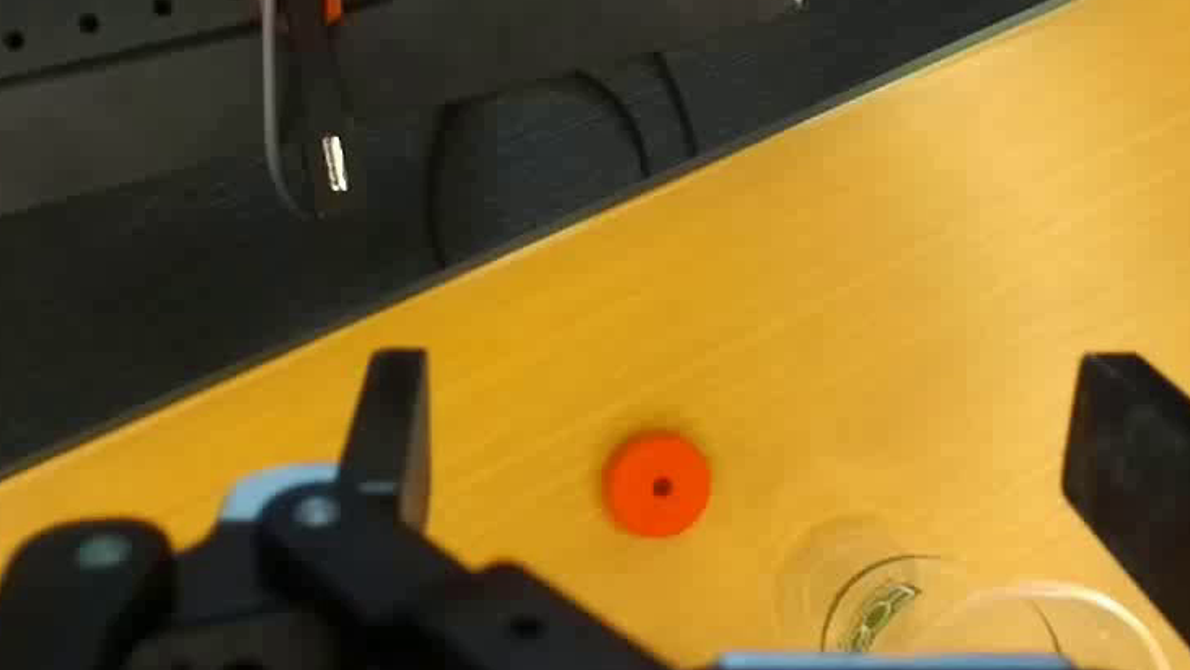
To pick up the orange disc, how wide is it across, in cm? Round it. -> 4
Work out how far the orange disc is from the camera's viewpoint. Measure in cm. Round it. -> 41
